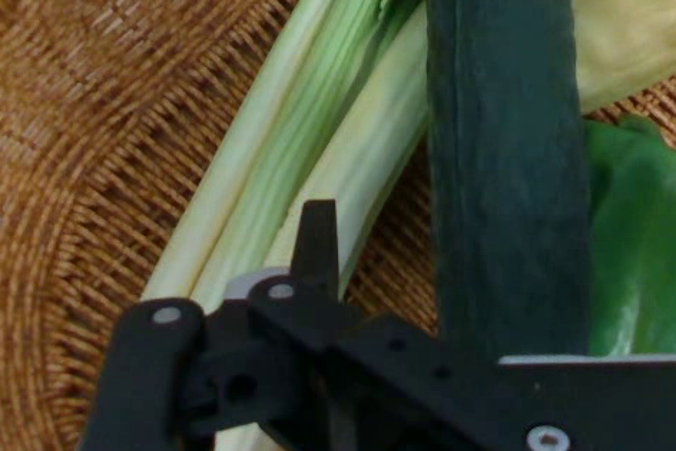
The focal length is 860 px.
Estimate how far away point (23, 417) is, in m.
0.265
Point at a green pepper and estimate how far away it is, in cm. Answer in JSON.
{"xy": [662, 302], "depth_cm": 22.4}
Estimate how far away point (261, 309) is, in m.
0.132
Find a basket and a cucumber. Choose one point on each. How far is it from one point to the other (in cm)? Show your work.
Basket: at (102, 29), depth ≈ 27.0 cm
Cucumber: at (506, 129), depth ≈ 20.5 cm
Difference across the image ≈ 12.0 cm
Depth difference = 27.0 - 20.5 = 6.5 cm
Straight-line distance = sqrt(difference across the image^2 + depth difference^2) = sqrt(12.0^2 + 6.5^2) = 13.6 cm
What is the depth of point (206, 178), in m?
0.264
